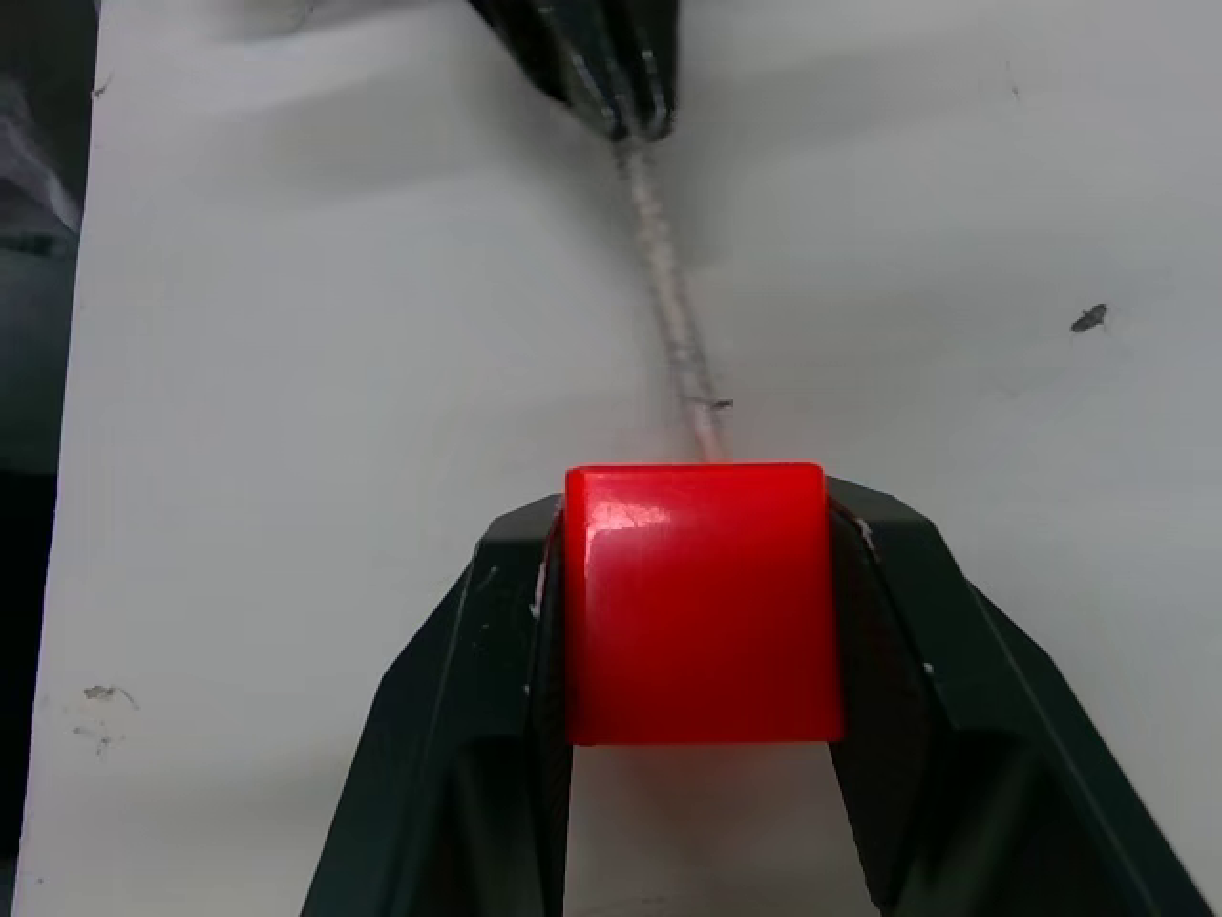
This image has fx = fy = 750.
In the real world, how wide is the small red plastic cube block in m? Digits only. 0.028
i need the depth for the small red plastic cube block
(in m) Digits only. 0.079
